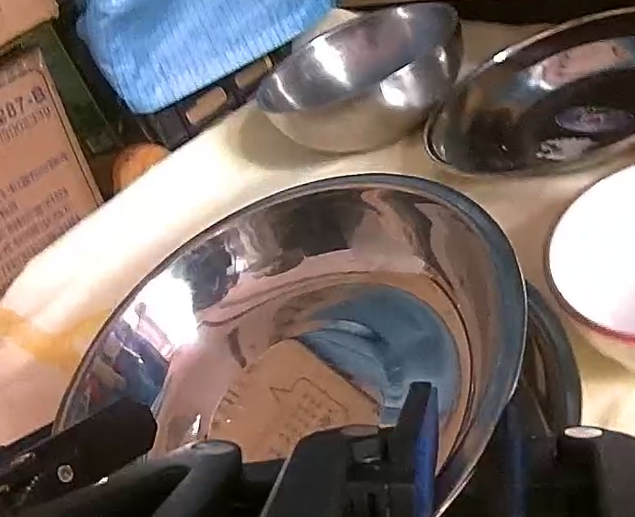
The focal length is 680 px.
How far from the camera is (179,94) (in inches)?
17.25

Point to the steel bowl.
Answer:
(360, 76)

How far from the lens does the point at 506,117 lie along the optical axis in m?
0.322

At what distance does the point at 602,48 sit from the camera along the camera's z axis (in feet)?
1.034

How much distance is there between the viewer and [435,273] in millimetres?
186

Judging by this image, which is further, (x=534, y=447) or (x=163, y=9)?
(x=163, y=9)

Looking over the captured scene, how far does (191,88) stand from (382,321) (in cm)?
29.3

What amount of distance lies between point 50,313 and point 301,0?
0.261m

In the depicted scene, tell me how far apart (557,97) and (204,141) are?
231 mm

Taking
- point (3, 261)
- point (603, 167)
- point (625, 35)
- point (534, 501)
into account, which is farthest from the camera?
point (3, 261)

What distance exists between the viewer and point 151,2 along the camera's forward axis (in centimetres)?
40.3

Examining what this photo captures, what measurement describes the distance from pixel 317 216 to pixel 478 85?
167 millimetres

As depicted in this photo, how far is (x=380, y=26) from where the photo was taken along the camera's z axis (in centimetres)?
40.4

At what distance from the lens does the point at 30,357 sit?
34.5 cm

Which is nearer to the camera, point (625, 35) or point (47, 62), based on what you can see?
point (625, 35)

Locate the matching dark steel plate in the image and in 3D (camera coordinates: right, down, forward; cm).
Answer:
(579, 90), at (12.7, -8.4, 30.8)

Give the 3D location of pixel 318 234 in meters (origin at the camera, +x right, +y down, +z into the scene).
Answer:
(0.000, -0.008, 0.218)

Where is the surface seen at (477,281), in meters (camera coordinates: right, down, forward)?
(0.039, 0.006, 0.163)

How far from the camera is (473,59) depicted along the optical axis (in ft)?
1.291
